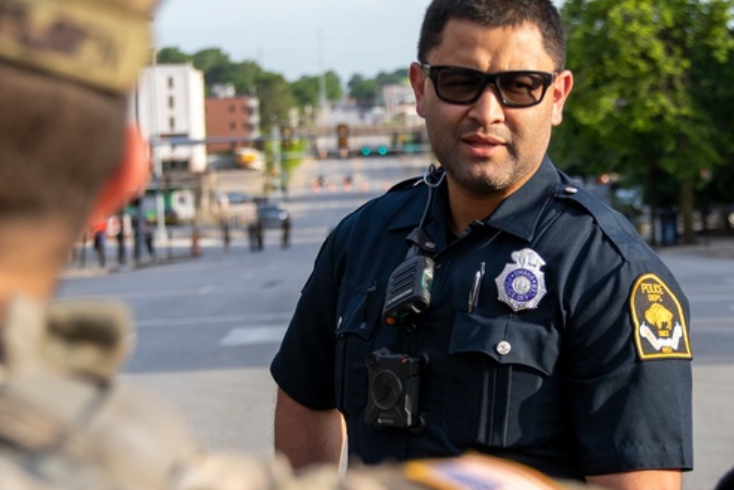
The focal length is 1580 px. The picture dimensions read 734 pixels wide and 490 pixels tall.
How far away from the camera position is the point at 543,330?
3.38 meters

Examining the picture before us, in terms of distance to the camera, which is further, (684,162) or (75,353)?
(684,162)

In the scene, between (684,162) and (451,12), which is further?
(684,162)

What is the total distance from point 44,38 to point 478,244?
2391 mm

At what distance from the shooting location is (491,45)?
12.4 feet

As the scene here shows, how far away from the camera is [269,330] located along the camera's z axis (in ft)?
57.6

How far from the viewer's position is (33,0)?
1.26m

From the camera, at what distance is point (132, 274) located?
43.0m

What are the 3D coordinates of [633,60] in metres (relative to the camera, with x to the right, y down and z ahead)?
(7.36, -5.10, 43.65)

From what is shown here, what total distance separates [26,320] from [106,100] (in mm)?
194

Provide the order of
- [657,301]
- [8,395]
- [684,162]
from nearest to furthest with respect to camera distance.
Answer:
[8,395], [657,301], [684,162]

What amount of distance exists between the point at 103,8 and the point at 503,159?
7.88 ft

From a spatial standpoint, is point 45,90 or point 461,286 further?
point 461,286

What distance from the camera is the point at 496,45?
3.78 meters

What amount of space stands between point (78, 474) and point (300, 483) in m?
0.21

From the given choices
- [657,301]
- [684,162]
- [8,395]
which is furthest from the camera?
[684,162]

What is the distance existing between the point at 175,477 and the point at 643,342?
2.18m

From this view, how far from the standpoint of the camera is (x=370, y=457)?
140 inches

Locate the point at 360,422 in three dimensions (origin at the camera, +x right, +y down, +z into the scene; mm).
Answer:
(-15, 401, 3582)

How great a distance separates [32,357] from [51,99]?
0.68ft

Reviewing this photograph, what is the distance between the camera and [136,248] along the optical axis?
50672mm

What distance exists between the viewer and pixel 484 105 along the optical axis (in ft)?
12.1

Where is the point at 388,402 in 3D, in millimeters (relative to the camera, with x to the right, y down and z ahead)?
(48, 347, 3482)
